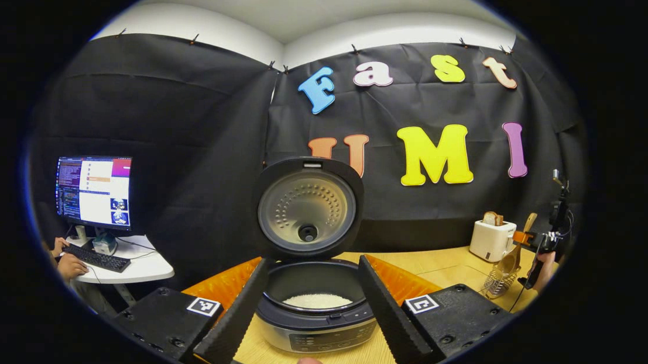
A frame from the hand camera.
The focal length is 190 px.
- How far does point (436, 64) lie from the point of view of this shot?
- Roughly 65.8 centimetres.
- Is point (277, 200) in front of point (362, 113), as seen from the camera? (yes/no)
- Yes.
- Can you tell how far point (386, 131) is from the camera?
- Roughly 81.7 centimetres.
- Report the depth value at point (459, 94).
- Roughly 62.5 centimetres.
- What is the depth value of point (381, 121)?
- Roughly 82.9 centimetres.
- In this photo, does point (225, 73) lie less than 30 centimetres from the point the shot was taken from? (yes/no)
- No.
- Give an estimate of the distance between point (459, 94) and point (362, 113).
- Roughly 53.3 centimetres.
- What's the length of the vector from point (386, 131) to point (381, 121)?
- Roughly 6.8 centimetres.
